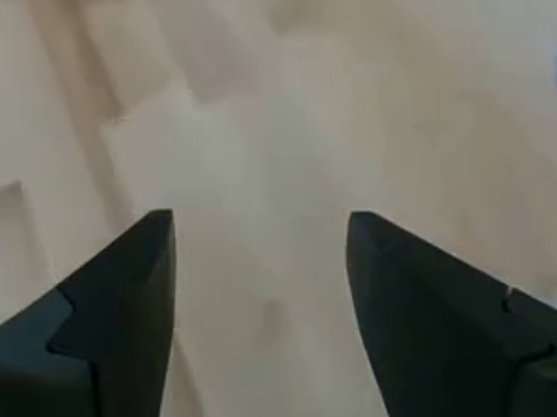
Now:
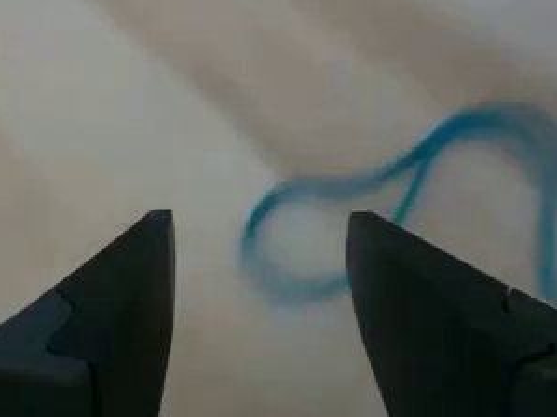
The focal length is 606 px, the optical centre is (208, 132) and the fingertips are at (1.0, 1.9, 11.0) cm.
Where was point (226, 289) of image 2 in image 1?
[542, 97]
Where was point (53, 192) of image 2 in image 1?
[419, 28]
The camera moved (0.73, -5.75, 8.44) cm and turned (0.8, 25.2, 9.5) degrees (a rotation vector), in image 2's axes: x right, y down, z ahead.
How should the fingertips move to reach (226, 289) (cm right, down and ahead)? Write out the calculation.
Same point in image 1: (542, 97)
Lens distortion: small
Without the rotation = (542, 97) rotated by (-0.8, -25.2, -9.5) degrees = (240, 82)
Disparity in y = 82 - 289 = -207 px
Pixels from centre = 82 - 132 = -50 px
Depth = (focal length * move down - pixels from centre * move ahead) / disparity = (606 * (-5.75) - (-50) * 8.44) / (-207) = (-3484.5 - (-422)) / (-207) = -3062.5 / (-207) = 14.8 cm
Right of the camera = (x - centre x) * depth / focal length = (226 - 208) * 14.8 / 606 = 0.4 cm
Down from the camera = (y - centre y) * depth / focal length = (289 - 132) * 14.8 / 606 = 3.8 cm
Offset = (right, down, depth) - fingertips = (0.4, 3.8, 14.8) - (1.0, 1.9, 11.0) = (-0.6, 1.9, 3.8) cm
Between the fingers? no
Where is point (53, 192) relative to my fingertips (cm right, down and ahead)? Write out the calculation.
Same point in image 1: (419, 28)
Lens distortion: small
Without the rotation = (419, 28) rotated by (-0.8, -25.2, -9.5) degrees = (127, 31)
Disparity in y = 31 - 192 = -161 px
Pixels from centre = 31 - 132 = -101 px
Depth = (focal length * move down - pixels from centre * move ahead) / disparity = (606 * (-5.75) - (-101) * 8.44) / (-161) = (-3484.5 - (-852.44)) / (-161) = -2632.06 / (-161) = 16.3 cm
Right of the camera = (x - centre x) * depth / focal length = (53 - 208) * 16.3 / 606 = -4.2 cm
Down from the camera = (y - centre y) * depth / focal length = (192 - 132) * 16.3 / 606 = 1.6 cm
Offset = (right, down, depth) - fingertips = (-4.2, 1.6, 16.3) - (1.0, 1.9, 11.0) = (-5.2, -0.3, 5.3) cm
Between the fingers? no
